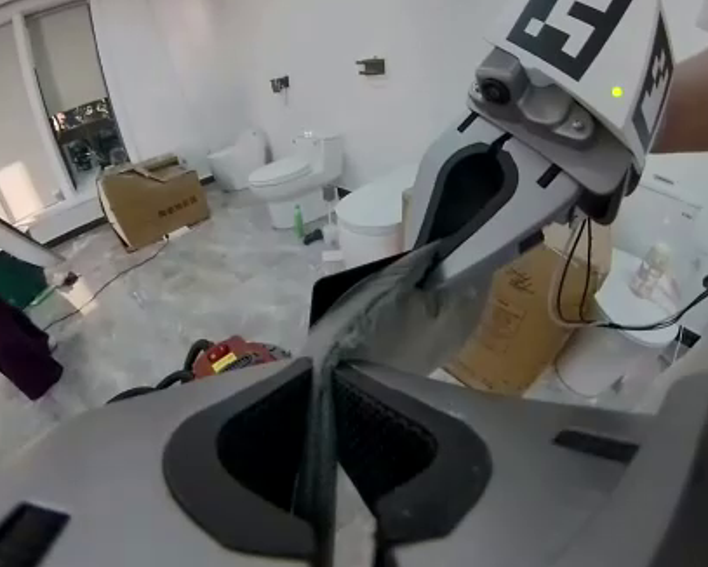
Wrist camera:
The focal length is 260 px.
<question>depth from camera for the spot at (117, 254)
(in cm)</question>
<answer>171.8 cm</answer>
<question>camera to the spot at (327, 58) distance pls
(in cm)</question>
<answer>153.1 cm</answer>
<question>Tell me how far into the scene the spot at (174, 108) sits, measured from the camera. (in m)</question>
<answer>2.152 m</answer>
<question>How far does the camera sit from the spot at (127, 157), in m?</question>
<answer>2.093 m</answer>
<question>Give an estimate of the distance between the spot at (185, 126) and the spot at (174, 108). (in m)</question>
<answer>0.246 m</answer>
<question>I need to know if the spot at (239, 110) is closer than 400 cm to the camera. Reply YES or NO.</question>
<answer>YES</answer>
